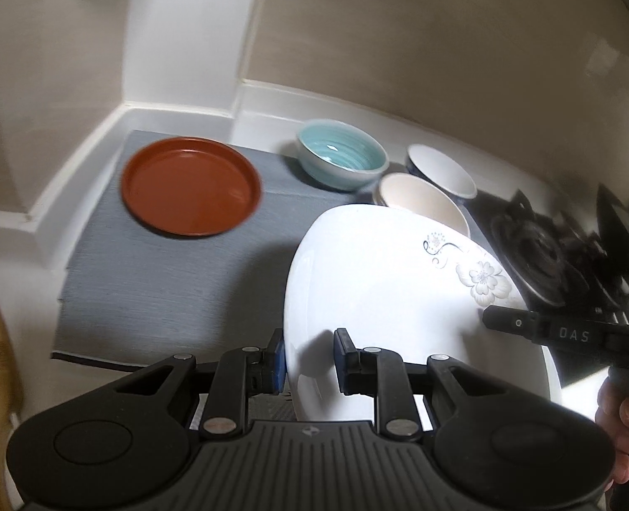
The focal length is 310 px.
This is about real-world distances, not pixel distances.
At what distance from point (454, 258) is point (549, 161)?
702mm

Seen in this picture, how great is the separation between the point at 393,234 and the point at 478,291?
85 millimetres

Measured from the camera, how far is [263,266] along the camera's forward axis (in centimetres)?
28.2

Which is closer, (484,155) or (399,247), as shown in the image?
(399,247)

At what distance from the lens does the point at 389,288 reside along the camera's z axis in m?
0.209

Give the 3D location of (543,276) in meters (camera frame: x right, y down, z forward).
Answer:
(0.383, 0.033, 0.417)

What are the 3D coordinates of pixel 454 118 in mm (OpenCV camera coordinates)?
(286, -282, 549)

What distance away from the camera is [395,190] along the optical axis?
369 mm

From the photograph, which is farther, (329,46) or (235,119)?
(329,46)

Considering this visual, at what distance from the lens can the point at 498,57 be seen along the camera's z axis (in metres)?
0.436

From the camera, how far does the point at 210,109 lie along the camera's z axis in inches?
14.16

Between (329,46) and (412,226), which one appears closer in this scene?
(412,226)

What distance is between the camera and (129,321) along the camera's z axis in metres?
0.204

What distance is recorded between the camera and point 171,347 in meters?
0.205

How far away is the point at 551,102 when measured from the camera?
1.637ft

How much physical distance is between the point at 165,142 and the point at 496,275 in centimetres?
36.9

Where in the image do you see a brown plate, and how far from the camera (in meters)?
[190, 186], 0.314 meters

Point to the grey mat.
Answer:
(155, 282)

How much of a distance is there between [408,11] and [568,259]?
617 mm

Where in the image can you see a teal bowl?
(341,158)
